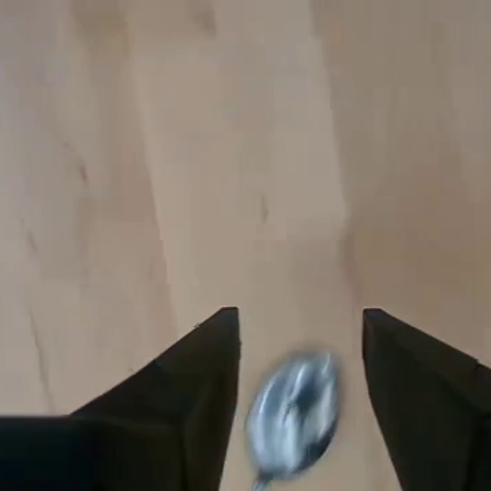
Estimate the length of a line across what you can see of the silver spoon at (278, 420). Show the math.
Real span ≈ 4.4 cm
Endpoints: (247, 420), (336, 420)
Apparent span = 336 - 247 = 89 px
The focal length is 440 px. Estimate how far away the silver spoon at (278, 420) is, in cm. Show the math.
Depth = focal length * real span / apparent span = 440 * 4.4 / 89 = 21.8 cm
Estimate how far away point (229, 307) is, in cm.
21.1
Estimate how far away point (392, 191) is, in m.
0.191
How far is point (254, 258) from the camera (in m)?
0.212
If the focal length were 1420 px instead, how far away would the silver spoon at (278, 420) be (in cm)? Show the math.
Depth = focal length * real span / apparent span = 1420 * 4.4 / 89 = 70.2 cm
